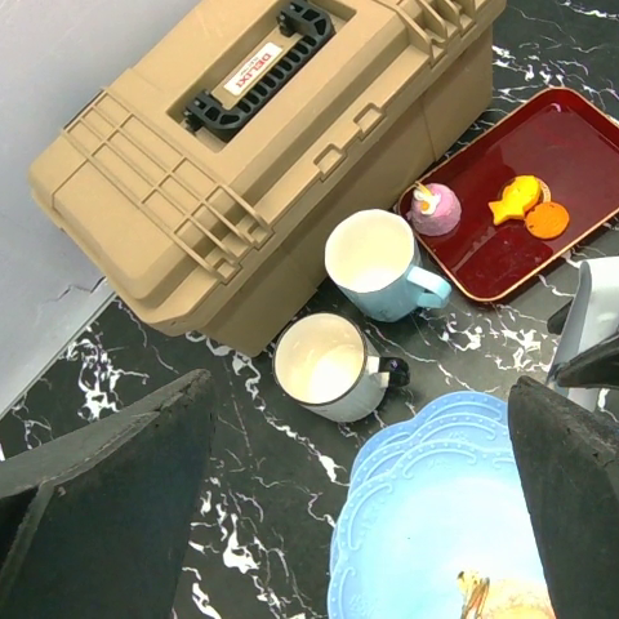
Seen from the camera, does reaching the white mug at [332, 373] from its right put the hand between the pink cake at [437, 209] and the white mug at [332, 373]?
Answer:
yes
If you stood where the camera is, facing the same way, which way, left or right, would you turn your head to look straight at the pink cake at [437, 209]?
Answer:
right
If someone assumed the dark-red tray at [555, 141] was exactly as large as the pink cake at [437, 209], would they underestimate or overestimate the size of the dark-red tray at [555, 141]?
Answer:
underestimate
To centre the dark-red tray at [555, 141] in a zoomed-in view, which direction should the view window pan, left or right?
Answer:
right
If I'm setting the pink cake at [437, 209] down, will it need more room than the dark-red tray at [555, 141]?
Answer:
no
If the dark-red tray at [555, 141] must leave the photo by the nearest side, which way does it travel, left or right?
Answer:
right
